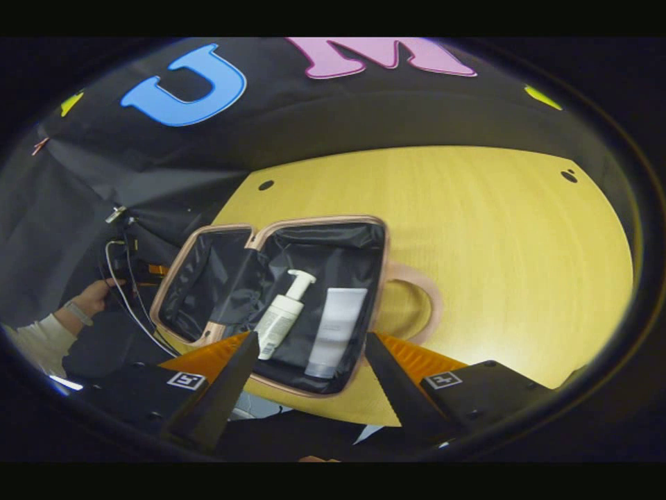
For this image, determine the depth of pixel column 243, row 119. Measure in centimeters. Somewhere near 45.8 cm.
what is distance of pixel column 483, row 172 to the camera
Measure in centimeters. About 38.6 cm.
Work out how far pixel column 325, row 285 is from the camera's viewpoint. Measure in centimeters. The camera is 33.5 cm from pixel column 325, row 285.
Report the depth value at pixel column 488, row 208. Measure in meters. Its depth is about 0.336 m.
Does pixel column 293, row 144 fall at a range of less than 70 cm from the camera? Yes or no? yes
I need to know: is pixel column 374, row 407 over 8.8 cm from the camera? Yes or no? yes
